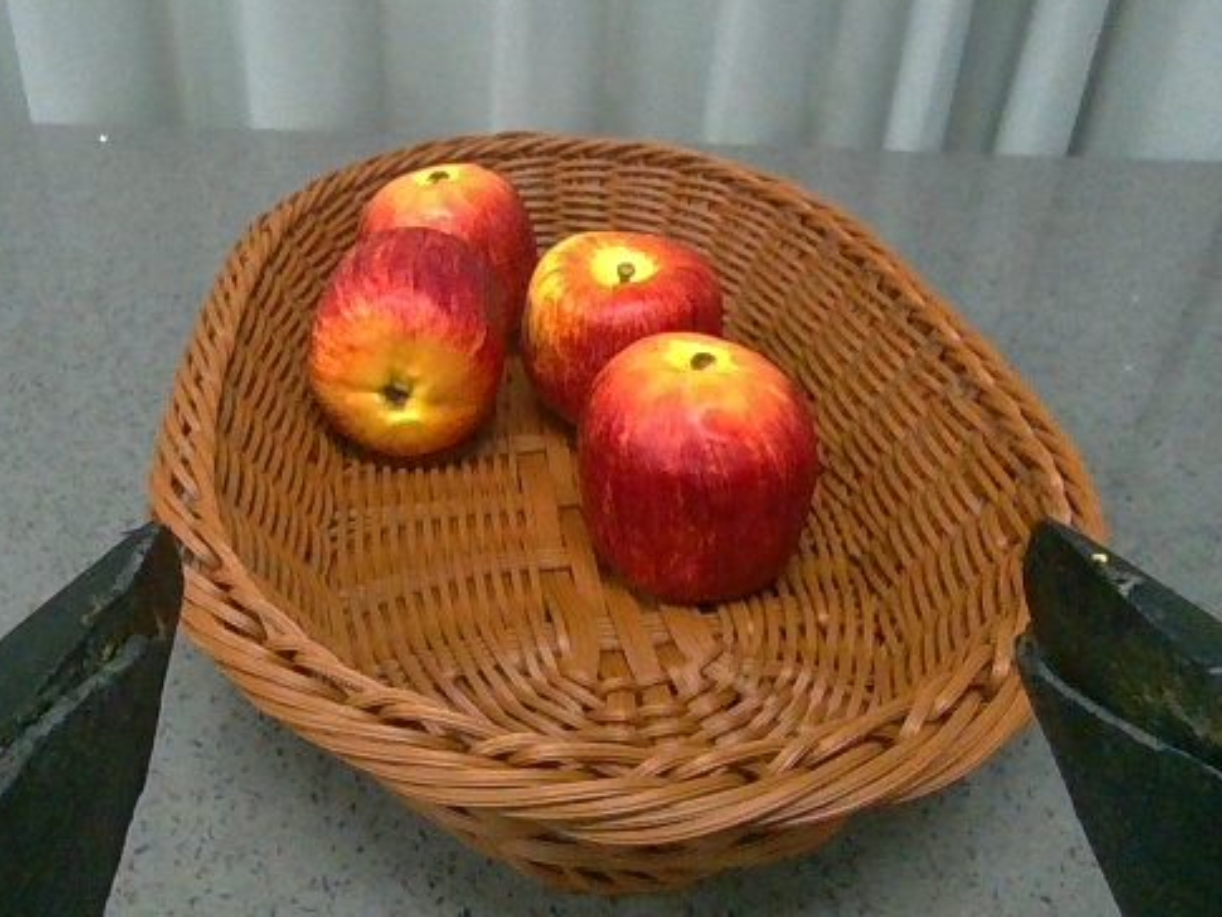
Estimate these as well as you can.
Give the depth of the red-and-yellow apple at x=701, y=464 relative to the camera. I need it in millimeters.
~258 mm
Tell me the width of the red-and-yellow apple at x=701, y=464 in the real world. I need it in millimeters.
~64 mm
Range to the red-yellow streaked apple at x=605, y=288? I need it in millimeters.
~332 mm
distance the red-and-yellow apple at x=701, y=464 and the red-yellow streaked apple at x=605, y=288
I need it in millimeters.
~89 mm
